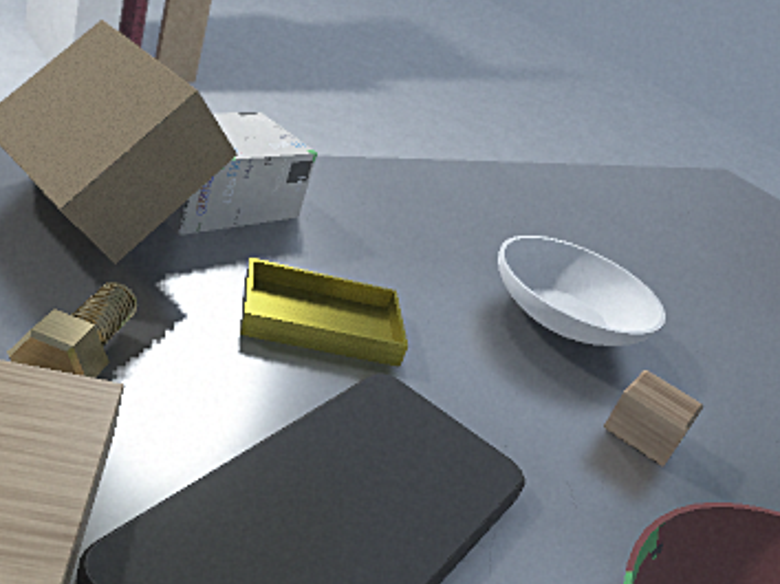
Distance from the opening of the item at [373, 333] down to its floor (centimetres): 1
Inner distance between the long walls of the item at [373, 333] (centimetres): 4
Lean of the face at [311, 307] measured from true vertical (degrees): 90
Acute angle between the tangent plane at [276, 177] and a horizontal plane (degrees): 90
